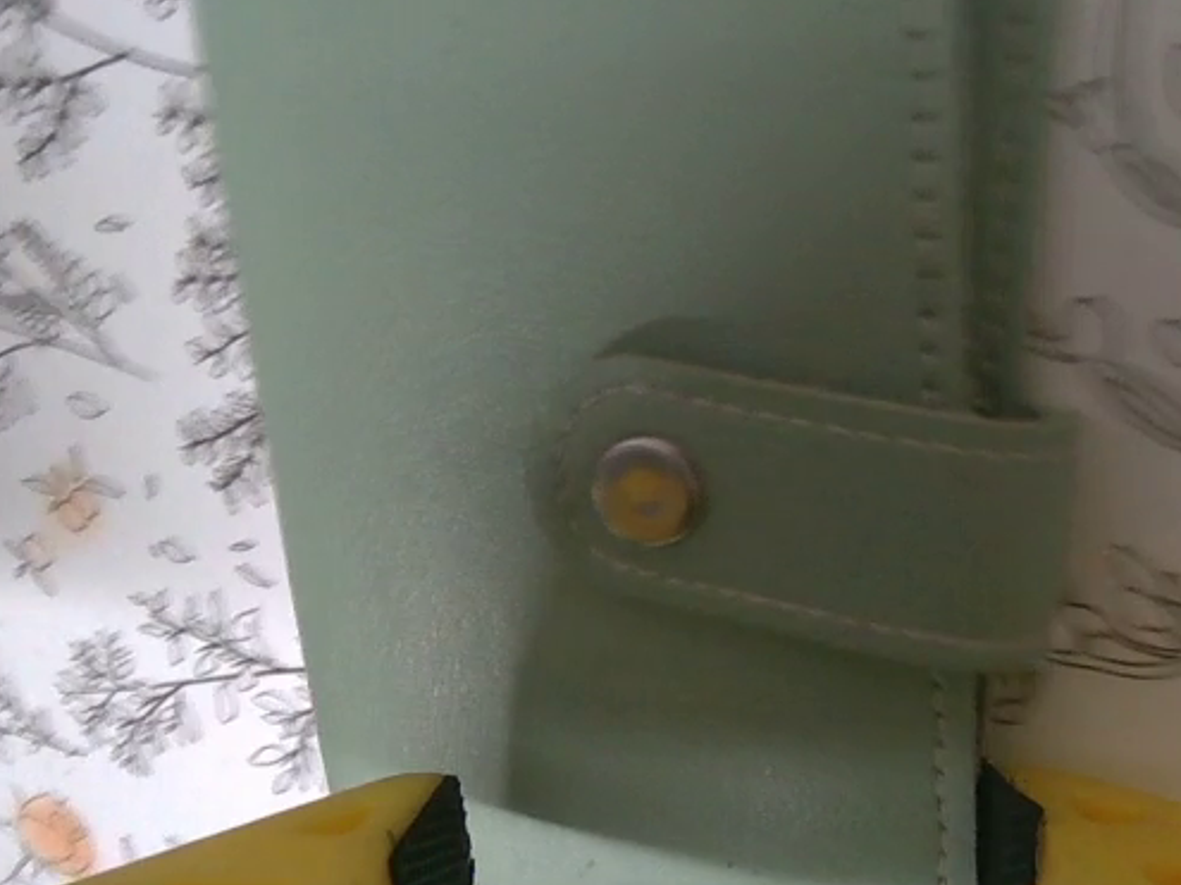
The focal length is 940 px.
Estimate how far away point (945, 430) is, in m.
0.07
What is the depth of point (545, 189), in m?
0.08
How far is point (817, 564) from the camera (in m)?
0.08
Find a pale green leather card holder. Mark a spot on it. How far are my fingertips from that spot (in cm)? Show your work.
Where the fingertips would meet: pixel (718, 812), depth: about 9.3 cm
Pale green leather card holder: pixel (628, 363), depth: about 8.1 cm
Forward = object depth - fingertip depth = 8.1 - 9.3 = -1.2 cm
Right of the fingertips: about -0.8 cm
Down from the fingertips: about -4.4 cm
Distance = sqrt(forward^2 + right^2 + down^2) = sqrt((-1.2)^2 + (-0.8)^2 + (-4.4)^2) = 4.6 cm
